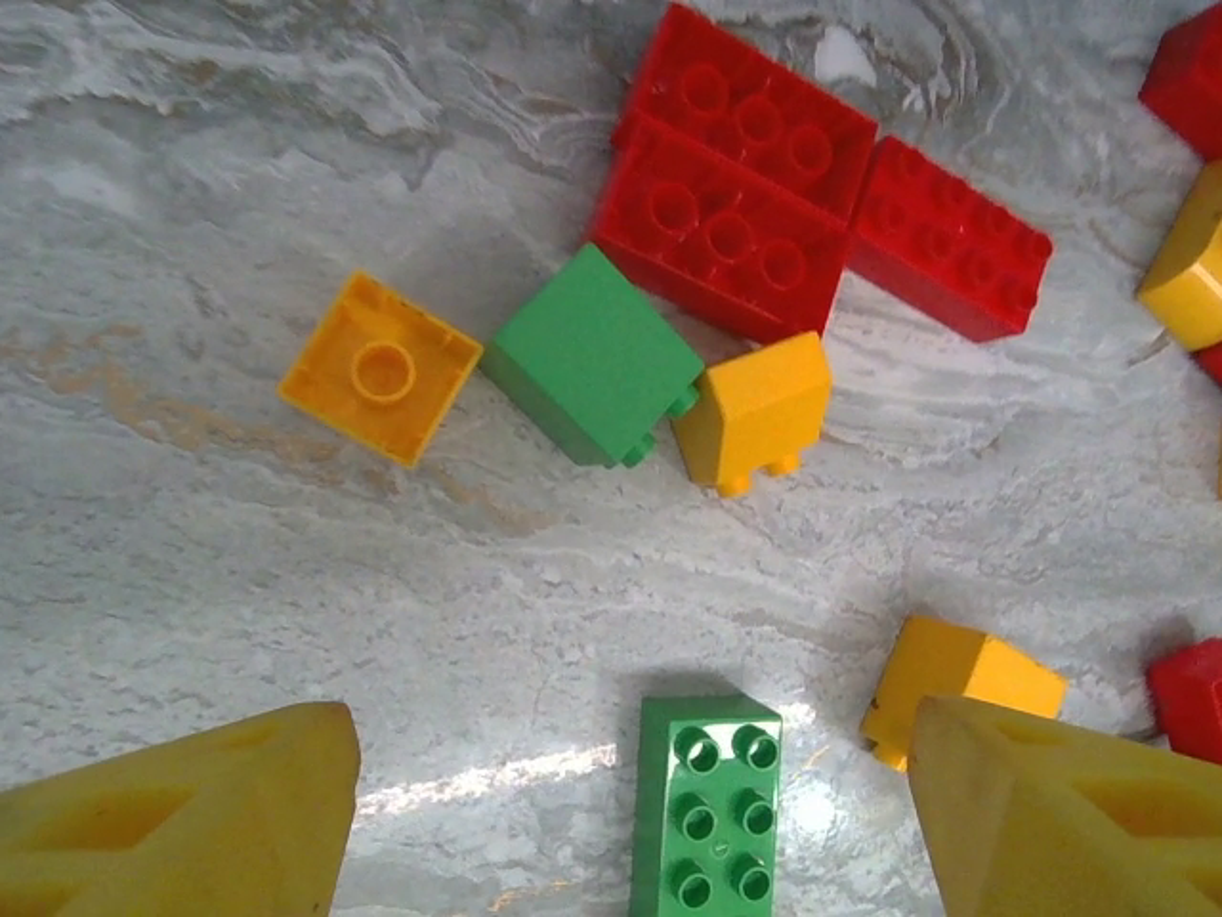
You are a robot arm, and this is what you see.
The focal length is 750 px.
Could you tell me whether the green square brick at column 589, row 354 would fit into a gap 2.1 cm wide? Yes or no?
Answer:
No
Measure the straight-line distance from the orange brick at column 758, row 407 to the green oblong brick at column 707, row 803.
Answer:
Straight line: 9.7 cm.
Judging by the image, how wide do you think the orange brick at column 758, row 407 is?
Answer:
My estimate is 4.1 cm.
